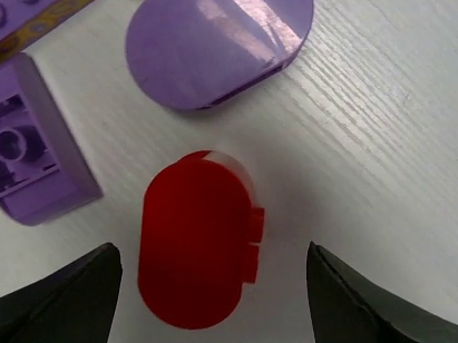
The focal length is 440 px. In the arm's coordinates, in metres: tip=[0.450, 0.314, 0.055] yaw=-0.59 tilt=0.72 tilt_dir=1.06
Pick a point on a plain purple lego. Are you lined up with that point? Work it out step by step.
Plain purple lego: at (6, 118)
Going straight down, the gripper lands at: (213, 251)
Gap right in the image: about -0.081 m
Gap up in the image: about 0.046 m
Image right, in the arm's axes = (cos(yaw), sin(yaw)) = (cos(-0.59), sin(-0.59)) = (0.831, -0.556)
Image up, in the arm's axes = (-sin(yaw), cos(yaw)) = (0.556, 0.831)
Move = gap right * image right + gap up * image up = -0.081 * (0.831, -0.556) + 0.046 * (0.556, 0.831) = (-0.042, 0.083) m
New position = tip + move = (0.450, 0.314) + (-0.042, 0.083) = (0.408, 0.397) m
Length of the move = sqrt((-0.042)^2 + 0.083^2) = 0.093 m
Lined up (within 0.02 m)? 0.093 >= 0.02, so no
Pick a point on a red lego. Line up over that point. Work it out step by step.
Red lego: at (202, 224)
Going straight down, the gripper lands at: (213, 251)
Gap right in the image: about -0.004 m
Gap up in the image: about 0.009 m
Image right, in the arm's axes = (cos(yaw), sin(yaw)) = (cos(-0.59), sin(-0.59)) = (0.831, -0.556)
Image up, in the arm's axes = (-sin(yaw), cos(yaw)) = (0.556, 0.831)
Move = gap right * image right + gap up * image up = -0.004 * (0.831, -0.556) + 0.009 * (0.556, 0.831) = (0.002, 0.010) m
New position = tip + move = (0.450, 0.314) + (0.002, 0.010) = (0.452, 0.324) m
Length of the move = sqrt(0.002^2 + 0.010^2) = 0.010 m
Lined up to begin with (within 0.02 m)? 0.010 < 0.02, so yes
